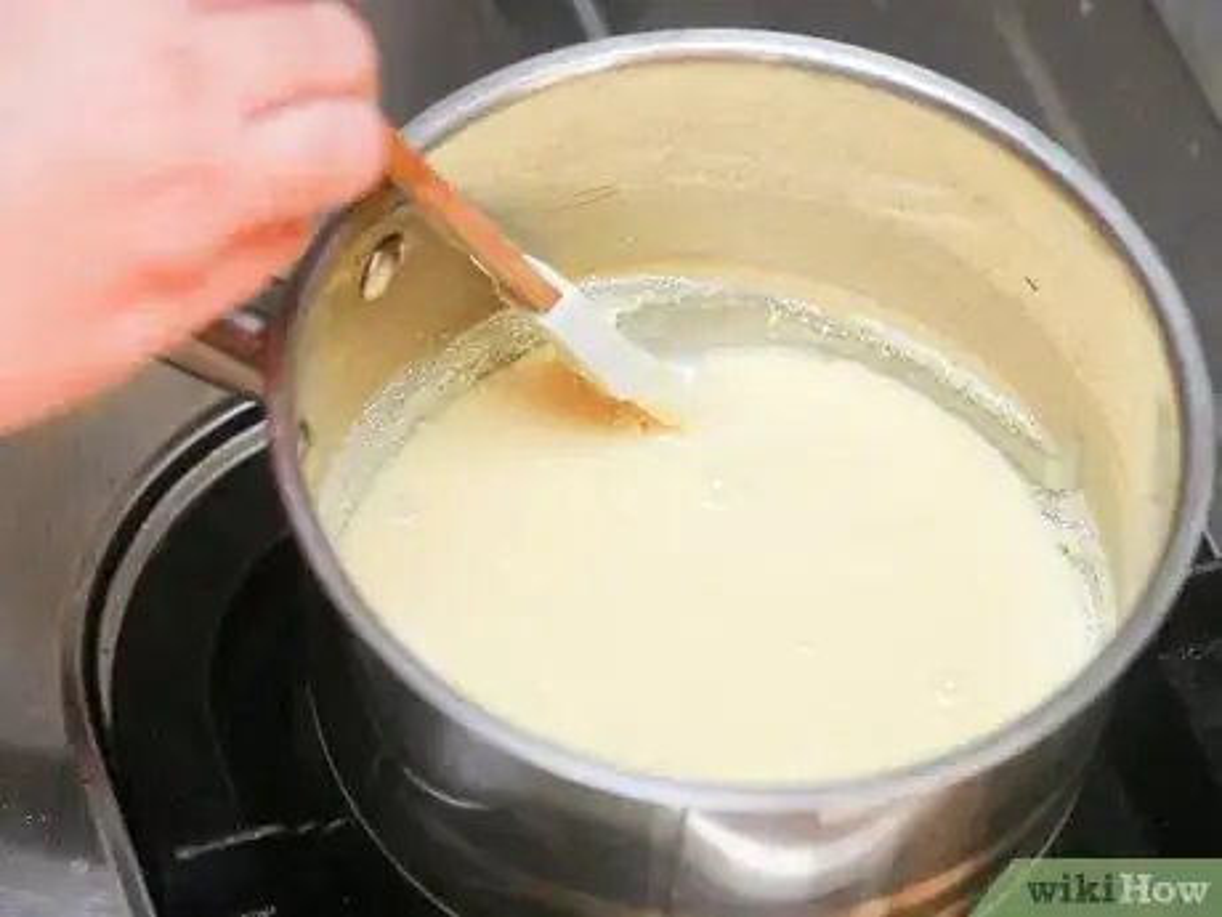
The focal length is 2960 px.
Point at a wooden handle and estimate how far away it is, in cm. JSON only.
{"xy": [466, 224], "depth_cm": 59.1}
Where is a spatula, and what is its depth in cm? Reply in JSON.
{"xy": [543, 293], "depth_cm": 61.4}
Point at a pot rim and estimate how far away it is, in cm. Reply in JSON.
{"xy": [883, 78], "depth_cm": 61.5}
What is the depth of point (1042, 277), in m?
0.636
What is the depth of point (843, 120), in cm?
63.1
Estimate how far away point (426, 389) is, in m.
0.670
